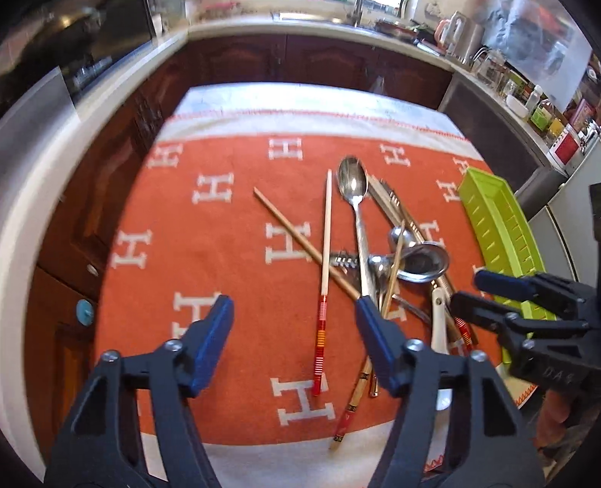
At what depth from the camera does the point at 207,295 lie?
0.196m

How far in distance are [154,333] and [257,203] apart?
0.172m

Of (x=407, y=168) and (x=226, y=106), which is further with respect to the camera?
(x=226, y=106)

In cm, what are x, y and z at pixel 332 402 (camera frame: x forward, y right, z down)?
(16.3, 2.7, 13.3)

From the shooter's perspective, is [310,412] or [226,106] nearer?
[310,412]

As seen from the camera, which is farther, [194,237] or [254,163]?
[254,163]

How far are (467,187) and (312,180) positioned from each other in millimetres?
243

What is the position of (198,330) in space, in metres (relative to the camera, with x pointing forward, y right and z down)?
(0.084, -0.041, 0.035)

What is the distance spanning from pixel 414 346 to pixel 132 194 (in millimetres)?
321

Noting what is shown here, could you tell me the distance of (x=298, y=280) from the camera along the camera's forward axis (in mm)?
215

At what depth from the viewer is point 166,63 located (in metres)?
0.413

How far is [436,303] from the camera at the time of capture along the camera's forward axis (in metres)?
0.196

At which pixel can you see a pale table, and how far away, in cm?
[302,95], 40.3 cm

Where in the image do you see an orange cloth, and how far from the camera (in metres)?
(233, 262), 0.215 metres

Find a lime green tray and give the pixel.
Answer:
(500,232)

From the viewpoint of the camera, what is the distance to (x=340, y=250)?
236 mm

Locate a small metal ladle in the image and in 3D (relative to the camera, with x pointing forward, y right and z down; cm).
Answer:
(423, 262), at (21.1, 12.3, 2.0)

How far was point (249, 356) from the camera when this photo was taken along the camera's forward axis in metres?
0.176

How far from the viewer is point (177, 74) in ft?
1.673

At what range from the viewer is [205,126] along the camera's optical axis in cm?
31.6

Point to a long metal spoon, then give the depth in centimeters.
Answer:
(353, 182), 26.7 centimeters

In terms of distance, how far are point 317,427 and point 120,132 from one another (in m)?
0.519
